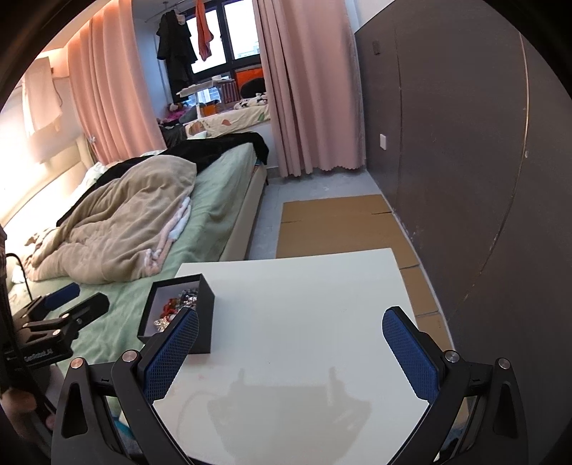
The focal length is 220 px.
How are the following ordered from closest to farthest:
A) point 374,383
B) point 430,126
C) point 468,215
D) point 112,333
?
point 374,383 → point 112,333 → point 468,215 → point 430,126

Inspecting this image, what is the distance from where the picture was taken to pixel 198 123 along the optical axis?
5.007ft

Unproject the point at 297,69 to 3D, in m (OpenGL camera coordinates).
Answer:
(0.057, 1.210, -1.159)

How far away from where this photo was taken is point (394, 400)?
19.2cm

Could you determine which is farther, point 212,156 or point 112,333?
point 212,156

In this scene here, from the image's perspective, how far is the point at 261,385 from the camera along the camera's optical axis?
0.789 feet

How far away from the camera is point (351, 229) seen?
3.770 ft

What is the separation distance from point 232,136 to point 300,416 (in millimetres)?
1408

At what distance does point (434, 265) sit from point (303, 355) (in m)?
0.76

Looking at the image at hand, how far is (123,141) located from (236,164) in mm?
1549

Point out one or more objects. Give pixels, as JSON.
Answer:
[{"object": "box", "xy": [200, 318]}]

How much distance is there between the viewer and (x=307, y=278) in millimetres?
369

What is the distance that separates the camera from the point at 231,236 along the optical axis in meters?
0.82

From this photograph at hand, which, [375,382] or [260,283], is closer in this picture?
[375,382]

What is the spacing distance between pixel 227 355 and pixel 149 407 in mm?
269

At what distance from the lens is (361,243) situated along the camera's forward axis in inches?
41.61

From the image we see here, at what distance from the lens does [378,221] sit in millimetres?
1160

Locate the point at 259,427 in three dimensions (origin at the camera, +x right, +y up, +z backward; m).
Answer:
(-0.036, -0.218, -0.196)
